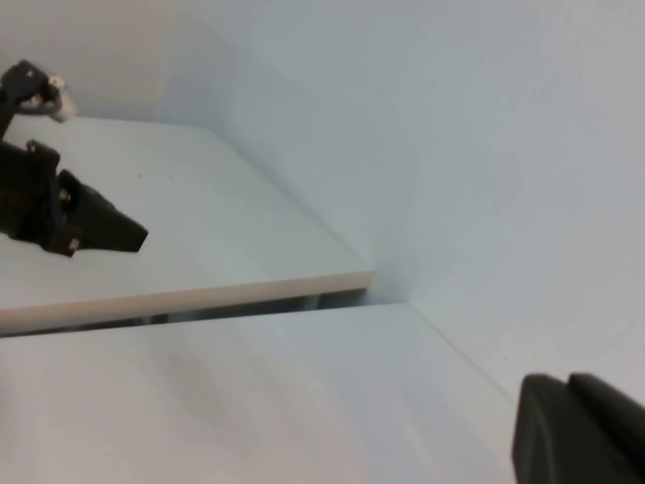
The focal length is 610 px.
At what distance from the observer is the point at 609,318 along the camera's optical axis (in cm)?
63.6

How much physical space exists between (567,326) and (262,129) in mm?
722

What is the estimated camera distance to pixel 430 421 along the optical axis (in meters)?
0.65

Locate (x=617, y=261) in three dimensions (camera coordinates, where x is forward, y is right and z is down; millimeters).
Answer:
(626, 301, 6)

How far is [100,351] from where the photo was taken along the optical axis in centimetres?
61.0

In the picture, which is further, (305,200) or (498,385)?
(305,200)

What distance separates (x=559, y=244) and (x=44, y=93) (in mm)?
527

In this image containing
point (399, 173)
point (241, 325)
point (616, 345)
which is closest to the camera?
point (616, 345)

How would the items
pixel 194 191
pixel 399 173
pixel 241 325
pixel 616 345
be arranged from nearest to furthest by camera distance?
pixel 616 345 < pixel 241 325 < pixel 399 173 < pixel 194 191

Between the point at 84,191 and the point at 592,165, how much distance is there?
0.50m

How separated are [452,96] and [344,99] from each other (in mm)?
233

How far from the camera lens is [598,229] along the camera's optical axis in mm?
640

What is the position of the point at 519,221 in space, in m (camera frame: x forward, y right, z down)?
(0.717, 0.232, -0.040)

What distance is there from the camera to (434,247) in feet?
2.72

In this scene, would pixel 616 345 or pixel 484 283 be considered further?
pixel 484 283

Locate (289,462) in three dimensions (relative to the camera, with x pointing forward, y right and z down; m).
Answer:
(0.550, -0.028, 0.186)

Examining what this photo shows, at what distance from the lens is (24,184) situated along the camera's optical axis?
0.41 m

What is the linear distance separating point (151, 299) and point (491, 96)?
47.7 cm

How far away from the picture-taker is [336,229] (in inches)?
39.98

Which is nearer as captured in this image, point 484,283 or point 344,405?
point 344,405

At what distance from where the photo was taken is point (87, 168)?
1.00 m

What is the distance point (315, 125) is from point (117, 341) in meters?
0.55

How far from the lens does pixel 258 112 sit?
1203mm
